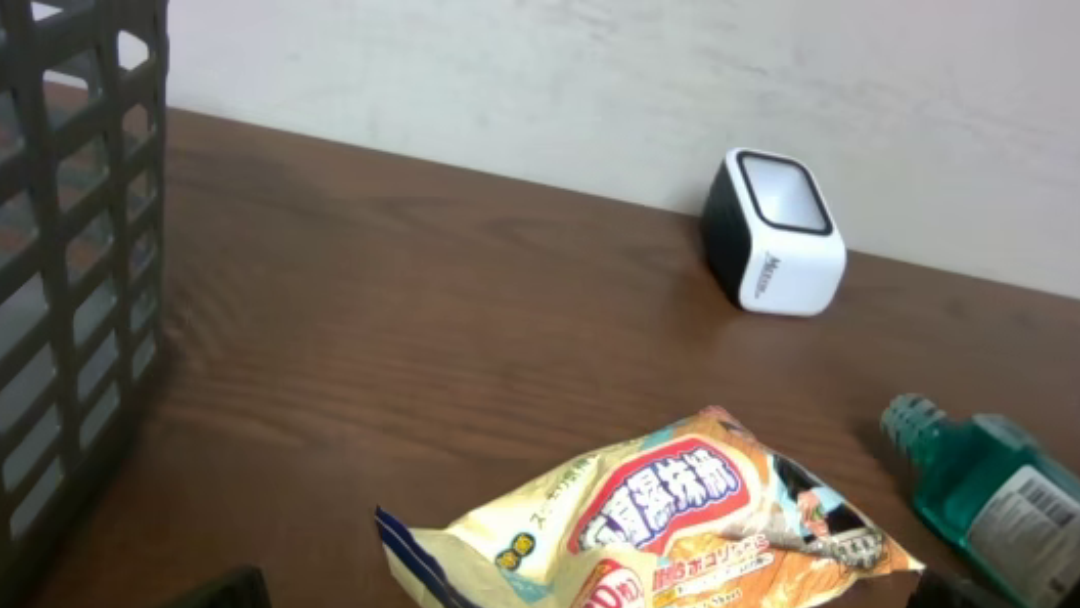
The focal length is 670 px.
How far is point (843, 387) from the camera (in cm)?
47.0
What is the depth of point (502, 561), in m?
0.25
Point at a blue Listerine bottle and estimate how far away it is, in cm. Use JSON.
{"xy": [1025, 520], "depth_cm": 31.8}
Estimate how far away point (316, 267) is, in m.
0.41
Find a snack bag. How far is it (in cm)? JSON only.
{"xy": [612, 584], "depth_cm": 23.6}
